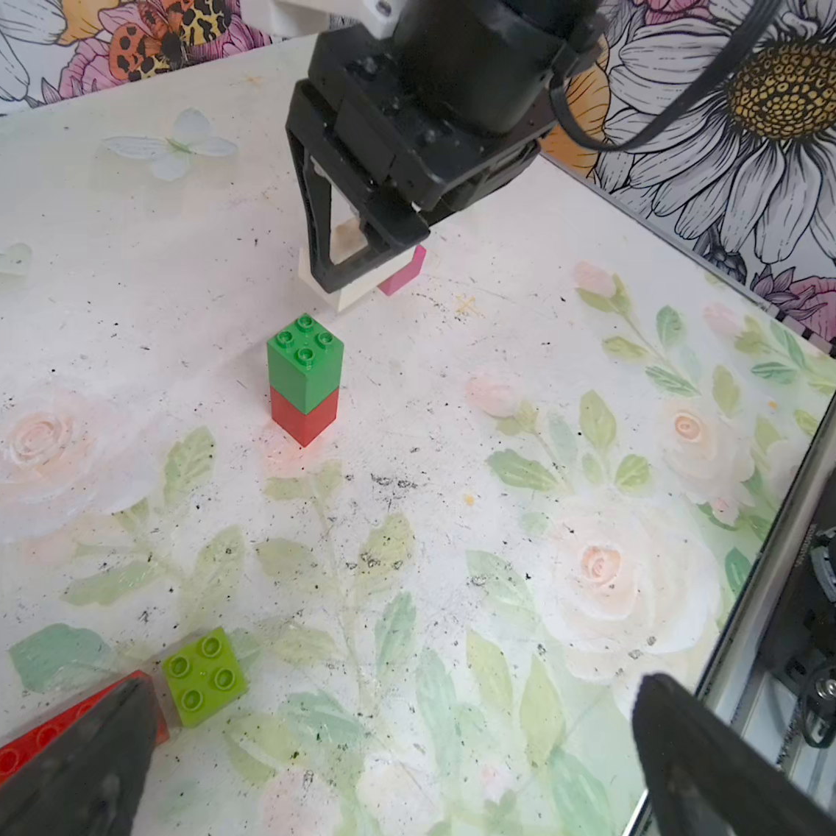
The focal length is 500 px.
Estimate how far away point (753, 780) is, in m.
0.068
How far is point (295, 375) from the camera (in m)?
0.284
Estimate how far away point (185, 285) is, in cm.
38.7
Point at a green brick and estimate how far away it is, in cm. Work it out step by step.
Location: (306, 351)
Endpoints: (274, 336), (335, 389)
Size in pixels = sqrt((335 - 274)^2 + (389 - 336)^2) = 81 px
Physical size ≈ 4.7 cm
Distance from the camera = focal length * physical size / size in pixels = 500 * 4.7 / 81 = 29.0 cm
